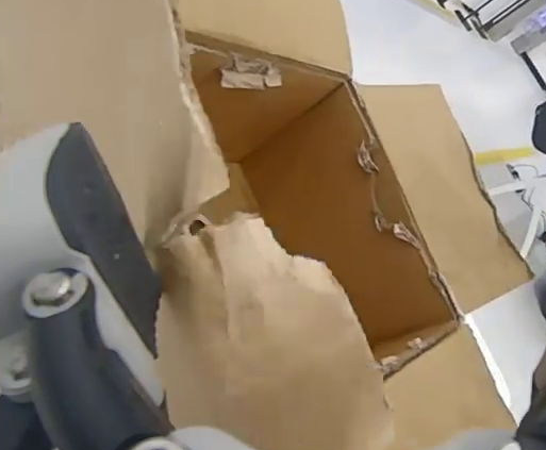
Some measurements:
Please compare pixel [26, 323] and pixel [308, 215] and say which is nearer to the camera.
Pixel [26, 323].

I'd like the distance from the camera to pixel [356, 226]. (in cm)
~46.0 cm.

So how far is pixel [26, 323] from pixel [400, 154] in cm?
~41.3 cm.

